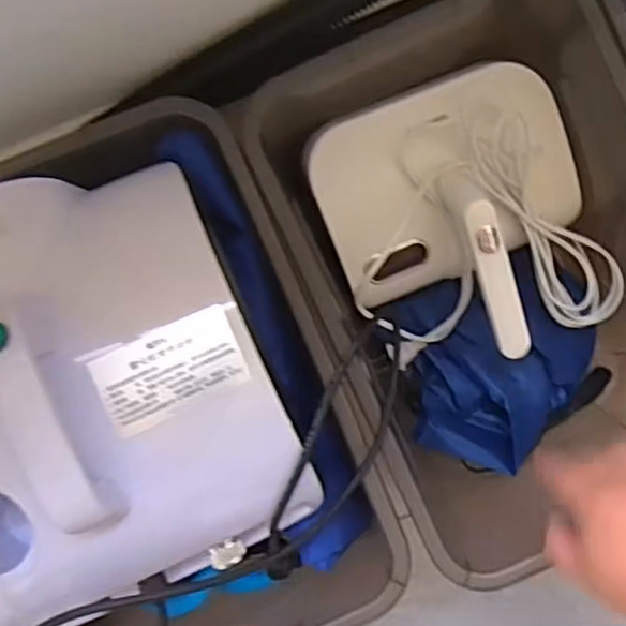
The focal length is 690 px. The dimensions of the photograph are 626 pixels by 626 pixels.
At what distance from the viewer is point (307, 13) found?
61.9cm

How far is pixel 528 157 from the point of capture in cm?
62.0

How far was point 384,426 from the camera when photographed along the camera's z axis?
1.782 feet

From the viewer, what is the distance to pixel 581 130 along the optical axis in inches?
24.19

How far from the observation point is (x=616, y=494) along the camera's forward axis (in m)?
0.448

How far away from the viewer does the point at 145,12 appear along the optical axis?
0.750 metres

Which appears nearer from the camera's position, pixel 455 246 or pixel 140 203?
pixel 140 203

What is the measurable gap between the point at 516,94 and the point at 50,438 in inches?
18.47

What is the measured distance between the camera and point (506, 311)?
60.4 cm

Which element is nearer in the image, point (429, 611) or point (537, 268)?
point (537, 268)

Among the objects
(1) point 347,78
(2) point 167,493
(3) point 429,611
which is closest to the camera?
(2) point 167,493

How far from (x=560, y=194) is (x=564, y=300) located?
103 mm

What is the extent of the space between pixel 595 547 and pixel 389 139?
0.364m

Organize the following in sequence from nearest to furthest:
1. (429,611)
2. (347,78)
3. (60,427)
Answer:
(60,427), (347,78), (429,611)

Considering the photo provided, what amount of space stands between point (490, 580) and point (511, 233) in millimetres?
300

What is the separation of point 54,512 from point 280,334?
215 millimetres

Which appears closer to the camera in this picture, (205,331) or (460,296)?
(205,331)

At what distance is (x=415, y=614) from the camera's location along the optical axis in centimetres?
77.5

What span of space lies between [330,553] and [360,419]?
106 mm

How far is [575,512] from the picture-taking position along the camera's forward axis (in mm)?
468

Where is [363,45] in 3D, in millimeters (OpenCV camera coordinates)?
(44, -229, 579)

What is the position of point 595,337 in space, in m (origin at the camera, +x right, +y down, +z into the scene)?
(0.309, 0.026, 0.735)

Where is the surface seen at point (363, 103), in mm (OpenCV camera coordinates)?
(46, -186, 601)
